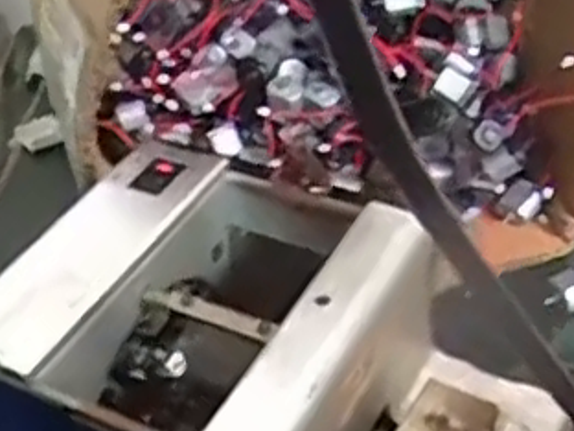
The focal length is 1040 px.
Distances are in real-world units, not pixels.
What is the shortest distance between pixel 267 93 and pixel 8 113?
0.210 metres

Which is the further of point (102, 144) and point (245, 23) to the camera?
point (245, 23)

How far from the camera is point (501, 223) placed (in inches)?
22.39

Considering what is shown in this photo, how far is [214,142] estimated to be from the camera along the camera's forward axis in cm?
60.1

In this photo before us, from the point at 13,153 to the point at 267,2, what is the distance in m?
0.208

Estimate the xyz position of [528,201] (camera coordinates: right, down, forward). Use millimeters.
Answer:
(130, -8, 564)

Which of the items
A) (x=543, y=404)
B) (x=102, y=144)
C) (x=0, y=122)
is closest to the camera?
(x=543, y=404)

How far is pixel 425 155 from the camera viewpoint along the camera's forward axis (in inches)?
22.54

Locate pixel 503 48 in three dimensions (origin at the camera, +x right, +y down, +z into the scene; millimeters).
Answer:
(121, -93, 583)

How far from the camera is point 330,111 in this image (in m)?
0.573

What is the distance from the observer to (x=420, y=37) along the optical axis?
1.952ft

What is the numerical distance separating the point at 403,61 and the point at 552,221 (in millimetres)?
119

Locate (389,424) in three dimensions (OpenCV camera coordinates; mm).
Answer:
(36, 74, 376)

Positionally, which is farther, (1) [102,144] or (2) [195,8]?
(2) [195,8]

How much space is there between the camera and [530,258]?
0.564m

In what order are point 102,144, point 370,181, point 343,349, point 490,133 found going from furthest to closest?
point 370,181
point 490,133
point 102,144
point 343,349

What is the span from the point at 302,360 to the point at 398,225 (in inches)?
2.86

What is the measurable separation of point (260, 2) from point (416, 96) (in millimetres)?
100

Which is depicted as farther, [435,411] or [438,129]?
[438,129]

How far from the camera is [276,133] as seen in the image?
59.1 centimetres

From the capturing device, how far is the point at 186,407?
0.393 m

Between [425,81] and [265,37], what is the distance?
0.325ft

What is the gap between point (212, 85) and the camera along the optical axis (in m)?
0.589
